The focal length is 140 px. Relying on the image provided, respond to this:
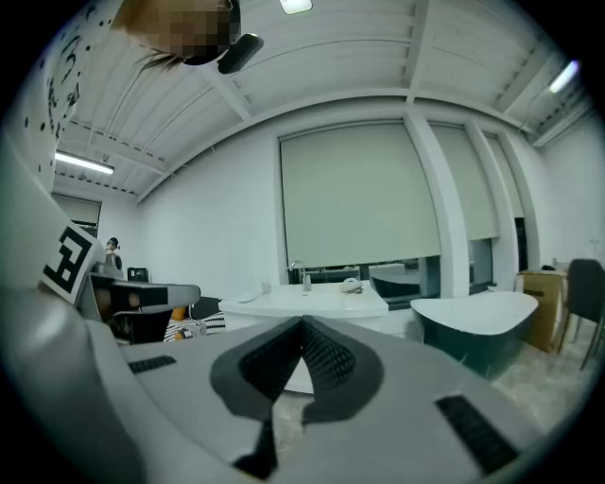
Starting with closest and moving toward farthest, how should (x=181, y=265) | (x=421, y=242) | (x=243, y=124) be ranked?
(x=421, y=242) < (x=243, y=124) < (x=181, y=265)

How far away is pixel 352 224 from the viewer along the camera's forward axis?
4.136ft

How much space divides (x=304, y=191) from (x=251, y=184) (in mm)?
555

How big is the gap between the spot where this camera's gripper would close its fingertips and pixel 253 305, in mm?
918

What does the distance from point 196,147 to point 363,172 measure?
2206 millimetres

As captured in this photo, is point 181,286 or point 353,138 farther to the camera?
point 353,138

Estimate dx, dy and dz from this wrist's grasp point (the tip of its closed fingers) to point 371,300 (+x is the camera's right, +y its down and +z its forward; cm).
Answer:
(37.0, 26.0, 60.0)

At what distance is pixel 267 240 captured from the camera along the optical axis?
1274 millimetres

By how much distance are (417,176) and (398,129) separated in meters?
0.607

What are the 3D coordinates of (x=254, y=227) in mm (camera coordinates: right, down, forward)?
(-484, -148, 1318)

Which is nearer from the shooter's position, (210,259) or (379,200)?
(379,200)

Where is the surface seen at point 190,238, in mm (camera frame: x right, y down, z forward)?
(-1502, -54, 1571)

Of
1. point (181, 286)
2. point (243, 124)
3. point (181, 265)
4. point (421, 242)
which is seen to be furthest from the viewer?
point (181, 265)

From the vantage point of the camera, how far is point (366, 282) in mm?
1028

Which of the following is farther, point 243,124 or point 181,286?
point 243,124

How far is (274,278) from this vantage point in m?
1.236

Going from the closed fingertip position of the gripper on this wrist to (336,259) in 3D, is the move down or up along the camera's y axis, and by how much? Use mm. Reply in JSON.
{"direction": "down", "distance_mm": 100}

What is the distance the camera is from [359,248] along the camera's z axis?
1232mm

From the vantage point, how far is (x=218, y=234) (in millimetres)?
1433

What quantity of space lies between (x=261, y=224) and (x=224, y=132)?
131.7 centimetres

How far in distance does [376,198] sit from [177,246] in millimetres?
2592

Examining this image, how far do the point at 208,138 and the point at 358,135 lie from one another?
6.163 ft

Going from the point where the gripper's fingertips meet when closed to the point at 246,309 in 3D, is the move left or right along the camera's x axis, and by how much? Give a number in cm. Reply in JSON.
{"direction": "left", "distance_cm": 33.2}

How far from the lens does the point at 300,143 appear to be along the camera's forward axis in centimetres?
144.2

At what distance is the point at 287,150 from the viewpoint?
147.3 centimetres

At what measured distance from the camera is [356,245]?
1241mm

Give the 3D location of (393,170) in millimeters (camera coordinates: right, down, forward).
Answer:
(866, -708, 1180)
